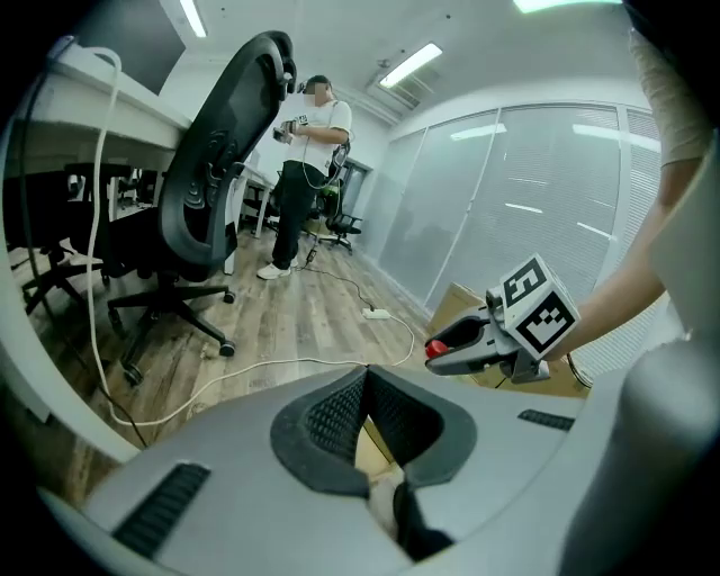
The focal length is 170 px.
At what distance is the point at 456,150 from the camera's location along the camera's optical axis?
145.6 cm

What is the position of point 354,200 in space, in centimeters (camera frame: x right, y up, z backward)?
(-19.9, 190.5, -345.5)

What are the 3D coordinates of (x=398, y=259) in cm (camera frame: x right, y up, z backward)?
(45.1, 37.5, -216.3)

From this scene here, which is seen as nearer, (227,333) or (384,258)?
(227,333)

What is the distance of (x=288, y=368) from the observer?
624 millimetres

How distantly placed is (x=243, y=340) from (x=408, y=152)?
3.050 meters

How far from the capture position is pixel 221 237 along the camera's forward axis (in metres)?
0.427

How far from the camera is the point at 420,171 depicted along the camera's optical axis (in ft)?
6.362

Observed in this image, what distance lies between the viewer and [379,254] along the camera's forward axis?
8.373ft

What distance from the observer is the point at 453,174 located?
1494 mm

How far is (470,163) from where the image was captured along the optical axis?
131.3 cm

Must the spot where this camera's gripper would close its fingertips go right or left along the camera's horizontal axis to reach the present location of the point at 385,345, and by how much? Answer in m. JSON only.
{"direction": "right", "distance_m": 0.120}

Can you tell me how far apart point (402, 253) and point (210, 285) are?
196.3 cm

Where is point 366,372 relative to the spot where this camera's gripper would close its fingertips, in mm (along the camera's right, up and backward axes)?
(-7, -1, 8)

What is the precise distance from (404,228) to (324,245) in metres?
1.315

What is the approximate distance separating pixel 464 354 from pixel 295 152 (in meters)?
1.378

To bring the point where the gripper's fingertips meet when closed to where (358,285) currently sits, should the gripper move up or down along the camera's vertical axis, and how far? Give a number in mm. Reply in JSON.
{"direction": "up", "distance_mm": 83}

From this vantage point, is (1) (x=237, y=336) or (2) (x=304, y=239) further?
(2) (x=304, y=239)

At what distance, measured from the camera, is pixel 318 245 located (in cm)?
257.5

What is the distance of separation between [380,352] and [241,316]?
2.526 ft

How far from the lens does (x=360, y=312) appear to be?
4.078 feet

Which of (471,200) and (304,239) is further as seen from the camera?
(304,239)

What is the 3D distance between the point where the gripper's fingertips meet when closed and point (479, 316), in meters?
0.182

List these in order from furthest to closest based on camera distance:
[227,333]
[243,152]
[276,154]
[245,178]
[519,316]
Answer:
[276,154] → [245,178] → [227,333] → [243,152] → [519,316]

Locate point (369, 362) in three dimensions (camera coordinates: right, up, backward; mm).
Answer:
(28, -379, -819)

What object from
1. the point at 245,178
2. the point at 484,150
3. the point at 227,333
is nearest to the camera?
the point at 227,333

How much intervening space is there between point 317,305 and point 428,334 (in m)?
0.875
